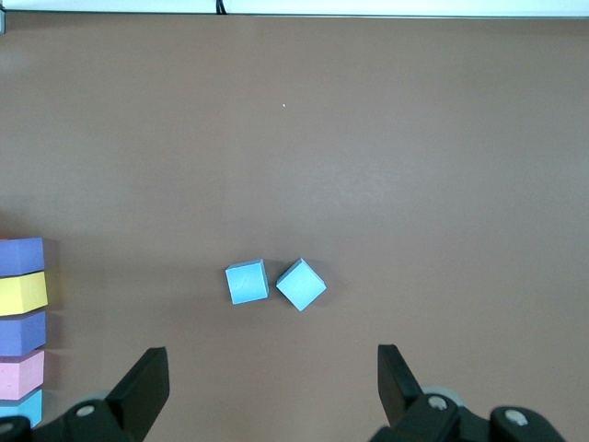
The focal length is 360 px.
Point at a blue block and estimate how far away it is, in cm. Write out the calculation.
Position in the image: (301, 284)
Edges: (288, 271), (314, 299)
Apparent span = sqrt((314 - 288)**2 + (299 - 271)**2) = 38 px
True span ~ 6.5 cm
Depth = focal length * true span / apparent span = 360 * 6.5 / 38 = 61.6 cm
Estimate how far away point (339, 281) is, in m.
0.652
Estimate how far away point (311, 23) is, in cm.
63.7
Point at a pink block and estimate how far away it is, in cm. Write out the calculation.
Position in the image: (21, 372)
Edges: (22, 356), (22, 396)
Apparent span = 396 - 356 = 40 px
True span ~ 6.7 cm
Depth = focal length * true span / apparent span = 360 * 6.7 / 40 = 60.3 cm
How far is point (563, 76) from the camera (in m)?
0.638
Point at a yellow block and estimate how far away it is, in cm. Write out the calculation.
Position in the image: (23, 294)
Edges: (20, 277), (24, 312)
Apparent span = sqrt((24 - 20)**2 + (312 - 277)**2) = 35 px
True span ~ 6.2 cm
Depth = focal length * true span / apparent span = 360 * 6.2 / 35 = 63.8 cm
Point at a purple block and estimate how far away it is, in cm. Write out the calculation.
Position in the image: (21, 255)
Edges: (19, 238), (22, 274)
Apparent span = sqrt((22 - 19)**2 + (274 - 238)**2) = 36 px
True span ~ 6.1 cm
Depth = focal length * true span / apparent span = 360 * 6.1 / 36 = 61.0 cm
